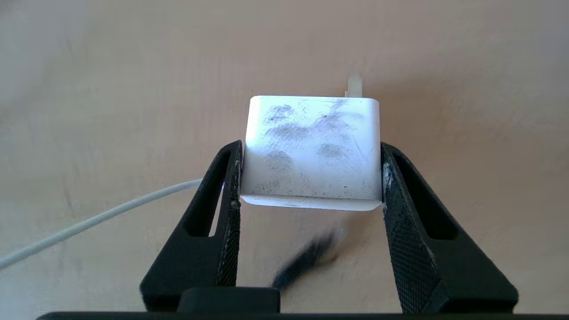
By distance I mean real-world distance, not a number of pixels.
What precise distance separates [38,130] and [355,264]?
20.5cm

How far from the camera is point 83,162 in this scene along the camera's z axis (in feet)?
0.557

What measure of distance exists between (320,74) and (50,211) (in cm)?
18.3

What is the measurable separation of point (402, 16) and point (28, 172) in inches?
10.53

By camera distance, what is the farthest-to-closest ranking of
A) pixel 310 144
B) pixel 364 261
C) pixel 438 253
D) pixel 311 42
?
pixel 311 42 → pixel 364 261 → pixel 310 144 → pixel 438 253

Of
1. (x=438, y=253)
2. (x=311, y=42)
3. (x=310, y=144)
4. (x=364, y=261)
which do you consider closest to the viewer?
(x=438, y=253)

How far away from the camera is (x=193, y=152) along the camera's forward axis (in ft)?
0.574

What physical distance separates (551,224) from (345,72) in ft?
0.518

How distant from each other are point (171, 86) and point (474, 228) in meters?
0.207

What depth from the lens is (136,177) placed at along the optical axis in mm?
169

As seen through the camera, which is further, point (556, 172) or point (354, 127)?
point (556, 172)

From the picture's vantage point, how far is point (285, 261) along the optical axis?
160 millimetres

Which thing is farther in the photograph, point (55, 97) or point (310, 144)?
point (55, 97)

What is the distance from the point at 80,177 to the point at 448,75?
247mm

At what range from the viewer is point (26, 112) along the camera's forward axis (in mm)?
176

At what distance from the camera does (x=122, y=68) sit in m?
0.188

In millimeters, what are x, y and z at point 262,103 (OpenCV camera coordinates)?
(-11, -27, 131)

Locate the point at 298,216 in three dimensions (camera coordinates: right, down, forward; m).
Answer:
(0.007, 0.031, 0.167)

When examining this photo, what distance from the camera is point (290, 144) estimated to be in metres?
0.125

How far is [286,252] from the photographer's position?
0.161m

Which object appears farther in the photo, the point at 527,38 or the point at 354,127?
the point at 527,38

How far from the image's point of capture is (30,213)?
16.0 cm

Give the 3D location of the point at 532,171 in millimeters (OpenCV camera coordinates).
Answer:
(158, 5, 183)
